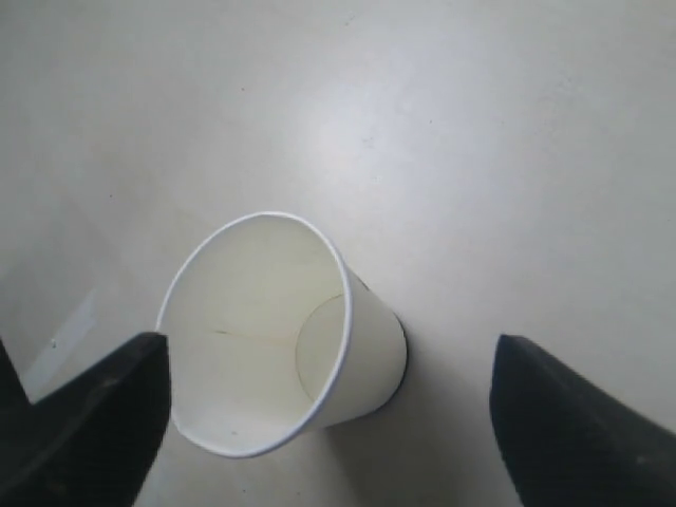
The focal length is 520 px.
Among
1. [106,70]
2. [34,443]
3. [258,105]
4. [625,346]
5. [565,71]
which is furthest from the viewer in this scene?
[106,70]

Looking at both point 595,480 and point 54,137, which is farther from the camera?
point 54,137

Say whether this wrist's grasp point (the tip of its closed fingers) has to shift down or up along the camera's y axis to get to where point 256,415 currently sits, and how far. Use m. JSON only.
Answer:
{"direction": "down", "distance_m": 0.035}

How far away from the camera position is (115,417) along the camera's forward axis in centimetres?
9.3

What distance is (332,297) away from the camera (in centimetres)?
24.1

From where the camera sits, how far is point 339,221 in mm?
260

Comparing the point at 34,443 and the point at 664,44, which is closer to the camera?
the point at 34,443

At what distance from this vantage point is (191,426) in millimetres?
162

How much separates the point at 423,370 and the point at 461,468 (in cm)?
3.9

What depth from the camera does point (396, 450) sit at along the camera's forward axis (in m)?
0.213

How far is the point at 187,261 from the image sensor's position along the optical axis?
181 millimetres

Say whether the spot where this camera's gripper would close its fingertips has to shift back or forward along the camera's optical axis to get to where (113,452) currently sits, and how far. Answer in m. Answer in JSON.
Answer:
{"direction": "back", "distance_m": 0.028}

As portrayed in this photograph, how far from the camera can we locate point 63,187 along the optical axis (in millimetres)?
370

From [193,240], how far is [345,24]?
5.96 inches

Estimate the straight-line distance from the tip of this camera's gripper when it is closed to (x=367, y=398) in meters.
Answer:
0.073

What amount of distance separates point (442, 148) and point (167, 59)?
0.218m

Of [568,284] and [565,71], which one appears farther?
[565,71]

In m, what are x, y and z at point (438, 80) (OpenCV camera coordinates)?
(0.051, -0.075, 0.261)

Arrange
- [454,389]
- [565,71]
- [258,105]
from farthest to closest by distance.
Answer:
1. [258,105]
2. [565,71]
3. [454,389]

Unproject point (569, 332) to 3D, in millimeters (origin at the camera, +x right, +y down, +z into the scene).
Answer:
(89, 38, 199)

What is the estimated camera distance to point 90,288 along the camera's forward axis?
0.324 m

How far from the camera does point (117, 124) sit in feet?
1.199

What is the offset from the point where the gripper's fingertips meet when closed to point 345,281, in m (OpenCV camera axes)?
(0.003, -0.017, 0.033)

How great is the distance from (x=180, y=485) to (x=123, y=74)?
0.920 feet

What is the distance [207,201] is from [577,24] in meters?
0.210

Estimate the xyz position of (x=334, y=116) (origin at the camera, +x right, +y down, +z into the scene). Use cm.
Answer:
(-0.1, -6.2, 28.2)

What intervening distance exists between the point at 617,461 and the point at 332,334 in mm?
170
